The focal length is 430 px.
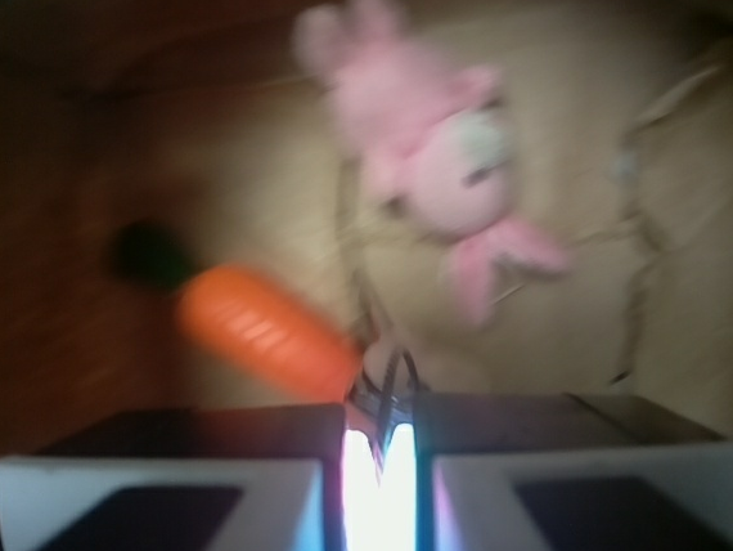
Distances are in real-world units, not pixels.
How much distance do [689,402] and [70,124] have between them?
248 millimetres

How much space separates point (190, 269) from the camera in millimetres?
162

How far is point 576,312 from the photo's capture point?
155mm

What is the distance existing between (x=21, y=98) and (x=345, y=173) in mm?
108

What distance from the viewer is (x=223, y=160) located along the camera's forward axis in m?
0.157

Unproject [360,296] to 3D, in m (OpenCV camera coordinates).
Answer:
(-0.002, 0.008, 0.158)

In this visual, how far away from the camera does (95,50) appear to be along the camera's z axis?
0.128m

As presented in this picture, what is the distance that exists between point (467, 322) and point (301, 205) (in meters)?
0.075

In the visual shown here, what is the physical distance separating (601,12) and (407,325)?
0.420 feet

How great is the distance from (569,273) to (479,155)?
0.209 feet

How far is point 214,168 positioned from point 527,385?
0.144 metres

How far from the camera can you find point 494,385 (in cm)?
16.0

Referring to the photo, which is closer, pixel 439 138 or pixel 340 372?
pixel 439 138

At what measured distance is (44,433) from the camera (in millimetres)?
127

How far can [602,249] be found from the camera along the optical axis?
15.1 centimetres

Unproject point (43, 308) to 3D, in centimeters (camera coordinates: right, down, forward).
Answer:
(-10.7, 1.1, 13.3)

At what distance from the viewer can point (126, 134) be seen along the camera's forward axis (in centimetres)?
15.9

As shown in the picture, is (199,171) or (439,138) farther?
(199,171)

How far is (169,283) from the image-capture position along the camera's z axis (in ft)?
0.534

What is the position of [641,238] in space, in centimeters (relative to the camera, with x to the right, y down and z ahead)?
(9.8, -1.3, 14.8)
